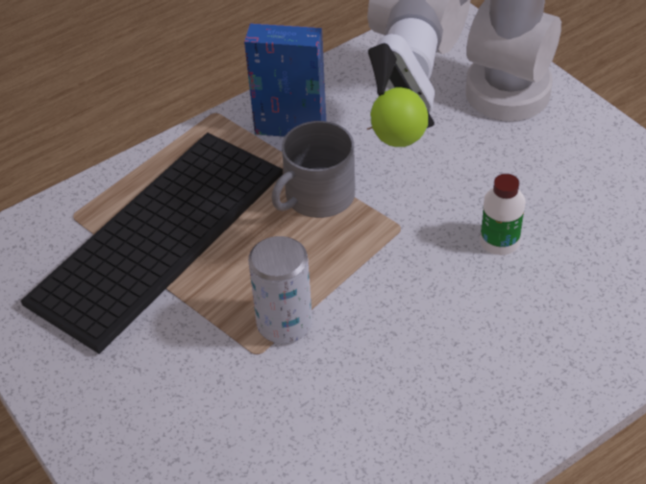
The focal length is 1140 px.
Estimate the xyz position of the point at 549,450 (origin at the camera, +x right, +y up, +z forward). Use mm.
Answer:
(241, -223, 1230)

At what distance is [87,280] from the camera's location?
1387 mm

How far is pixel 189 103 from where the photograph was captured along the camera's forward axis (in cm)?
295.4

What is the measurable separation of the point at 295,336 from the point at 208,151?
0.334 m

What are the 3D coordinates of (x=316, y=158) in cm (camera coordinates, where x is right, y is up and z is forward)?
(-0.8, 11.0, 150.8)

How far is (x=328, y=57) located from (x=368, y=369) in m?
0.562

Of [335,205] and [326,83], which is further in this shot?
[326,83]

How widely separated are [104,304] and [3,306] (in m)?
0.133

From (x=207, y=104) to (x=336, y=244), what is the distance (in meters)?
1.589

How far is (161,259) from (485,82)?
51.6 centimetres

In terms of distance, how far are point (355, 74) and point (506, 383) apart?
0.565 m

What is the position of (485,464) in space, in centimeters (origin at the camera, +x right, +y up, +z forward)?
(17.3, -23.6, 122.2)

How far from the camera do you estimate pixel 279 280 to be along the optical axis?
1.244 meters

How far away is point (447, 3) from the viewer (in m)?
1.361

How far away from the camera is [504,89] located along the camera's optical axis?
156.3 centimetres

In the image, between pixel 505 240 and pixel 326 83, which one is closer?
pixel 505 240

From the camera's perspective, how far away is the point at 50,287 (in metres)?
1.382

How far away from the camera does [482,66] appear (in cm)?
160.0

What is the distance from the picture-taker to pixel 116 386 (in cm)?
130.5

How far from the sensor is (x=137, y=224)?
1.446m
